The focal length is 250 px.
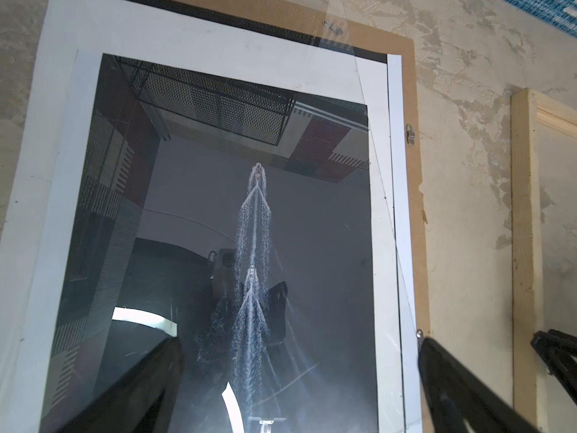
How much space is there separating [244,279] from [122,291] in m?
0.086

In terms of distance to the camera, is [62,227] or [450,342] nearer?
[62,227]

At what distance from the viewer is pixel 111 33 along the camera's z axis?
21.1 centimetres

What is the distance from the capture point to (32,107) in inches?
7.59

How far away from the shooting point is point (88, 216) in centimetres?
18.9

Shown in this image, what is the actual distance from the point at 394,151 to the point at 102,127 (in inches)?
10.33

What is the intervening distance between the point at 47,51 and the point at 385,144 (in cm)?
30.0

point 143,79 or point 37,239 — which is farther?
point 143,79

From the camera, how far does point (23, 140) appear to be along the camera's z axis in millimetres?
189

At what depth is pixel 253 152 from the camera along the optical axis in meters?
0.223

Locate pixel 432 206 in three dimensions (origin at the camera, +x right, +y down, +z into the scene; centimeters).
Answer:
(15.3, -1.0, 25.7)

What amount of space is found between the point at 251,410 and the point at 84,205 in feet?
0.622

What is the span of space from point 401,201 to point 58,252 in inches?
11.32

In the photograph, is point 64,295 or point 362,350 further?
point 362,350

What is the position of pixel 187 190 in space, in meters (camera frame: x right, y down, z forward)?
(-0.082, -0.020, 0.206)

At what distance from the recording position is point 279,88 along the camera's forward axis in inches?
9.29

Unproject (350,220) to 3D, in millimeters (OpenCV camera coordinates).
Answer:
(58, 3, 232)

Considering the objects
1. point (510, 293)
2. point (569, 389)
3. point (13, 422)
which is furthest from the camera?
point (510, 293)

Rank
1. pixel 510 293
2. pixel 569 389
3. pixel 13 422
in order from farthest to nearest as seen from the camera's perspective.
pixel 510 293, pixel 569 389, pixel 13 422

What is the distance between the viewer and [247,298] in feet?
0.665

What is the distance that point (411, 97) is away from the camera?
0.271 metres

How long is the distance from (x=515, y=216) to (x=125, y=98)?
1.361 ft

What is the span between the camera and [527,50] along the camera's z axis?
33.4 centimetres
